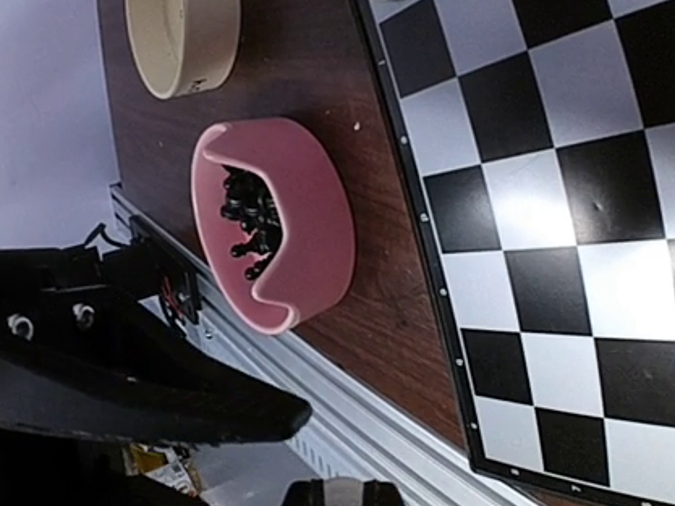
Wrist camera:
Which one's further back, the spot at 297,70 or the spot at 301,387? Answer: the spot at 301,387
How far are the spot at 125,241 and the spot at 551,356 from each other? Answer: approximately 69.2 cm
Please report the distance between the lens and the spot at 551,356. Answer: approximately 18.4 cm
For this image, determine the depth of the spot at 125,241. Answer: approximately 75.8 cm
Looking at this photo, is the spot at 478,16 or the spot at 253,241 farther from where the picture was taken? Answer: the spot at 253,241
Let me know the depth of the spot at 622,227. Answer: approximately 14.7 cm
